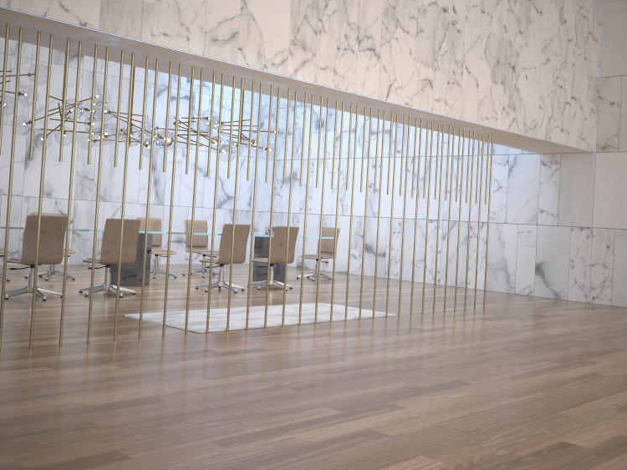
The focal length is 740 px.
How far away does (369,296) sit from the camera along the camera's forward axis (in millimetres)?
11288

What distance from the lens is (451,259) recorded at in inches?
555

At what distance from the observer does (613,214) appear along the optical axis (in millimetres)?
11906

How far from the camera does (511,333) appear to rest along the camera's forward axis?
8.09 meters

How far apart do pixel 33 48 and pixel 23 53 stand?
211mm

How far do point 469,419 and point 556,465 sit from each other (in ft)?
2.69

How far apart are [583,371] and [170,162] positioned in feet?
37.1

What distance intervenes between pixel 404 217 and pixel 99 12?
4552 mm

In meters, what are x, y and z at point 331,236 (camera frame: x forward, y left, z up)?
(13.38, -0.33, -0.03)

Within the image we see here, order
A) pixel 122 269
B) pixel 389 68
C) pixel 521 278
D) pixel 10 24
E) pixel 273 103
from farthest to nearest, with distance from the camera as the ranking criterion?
pixel 273 103 → pixel 521 278 → pixel 122 269 → pixel 389 68 → pixel 10 24

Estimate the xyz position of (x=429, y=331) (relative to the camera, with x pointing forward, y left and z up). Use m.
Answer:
(7.89, -1.23, -1.03)

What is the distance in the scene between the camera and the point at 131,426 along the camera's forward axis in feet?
12.8

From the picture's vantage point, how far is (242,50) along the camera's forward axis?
676 cm

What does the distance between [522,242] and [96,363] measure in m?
9.31

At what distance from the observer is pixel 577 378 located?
576 centimetres

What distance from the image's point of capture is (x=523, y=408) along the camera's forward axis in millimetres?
4698

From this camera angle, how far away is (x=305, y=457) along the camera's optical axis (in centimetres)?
354

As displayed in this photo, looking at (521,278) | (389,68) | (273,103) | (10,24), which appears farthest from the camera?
(273,103)

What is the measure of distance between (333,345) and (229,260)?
172 inches

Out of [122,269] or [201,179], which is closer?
[122,269]

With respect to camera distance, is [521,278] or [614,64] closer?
[614,64]

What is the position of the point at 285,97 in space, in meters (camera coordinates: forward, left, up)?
(8.42, 0.32, 1.58)

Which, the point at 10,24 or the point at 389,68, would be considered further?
the point at 389,68
